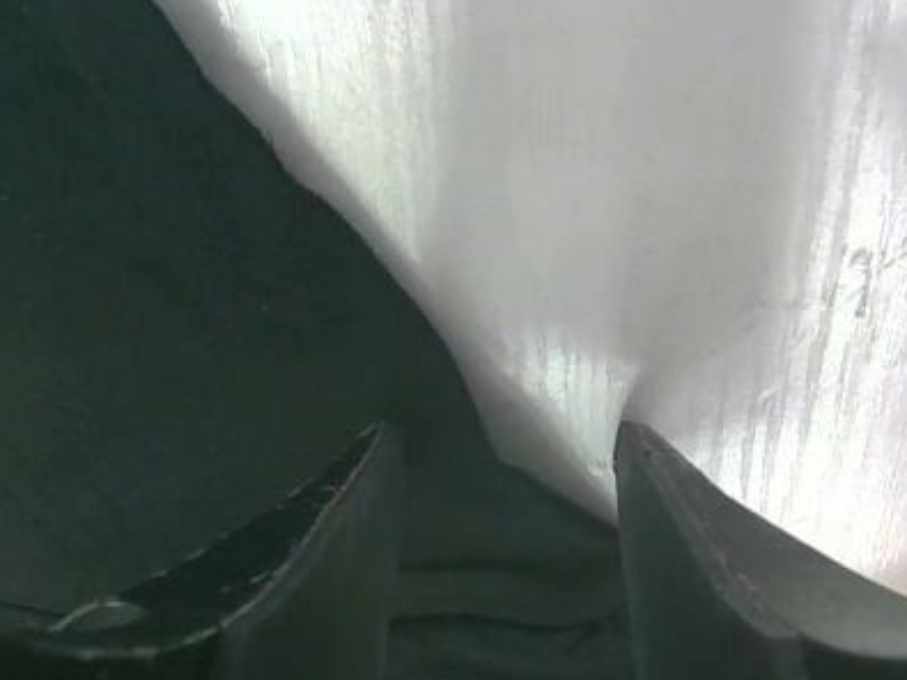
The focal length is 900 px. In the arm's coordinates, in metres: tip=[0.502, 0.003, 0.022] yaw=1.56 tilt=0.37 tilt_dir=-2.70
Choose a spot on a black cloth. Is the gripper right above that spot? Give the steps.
Black cloth: pixel (76, 329)
Where the gripper would land: (511, 429)
Error right in the image ≈ -0.076 m
Error up in the image ≈ 0.014 m
Image right, in the arm's axes = (cos(yaw), sin(yaw)) = (cos(1.56), sin(1.56)) = (0.011, 1.000)
Image up, in the arm's axes = (-sin(yaw), cos(yaw)) = (-1.000, 0.011)
Move = error right × image right + error up × image up = -0.076 × (0.011, 1.000) + 0.014 × (-1.000, 0.011) = (-0.015, -0.076) m
Target = tip + move = (0.502, 0.003) + (-0.015, -0.076) = (0.487, -0.073) m
Length of the move = √((-0.015)² + (-0.076)²) = 0.077 m
Lined up (within 0.02 m)? 0.077 ≥ 0.02, so no
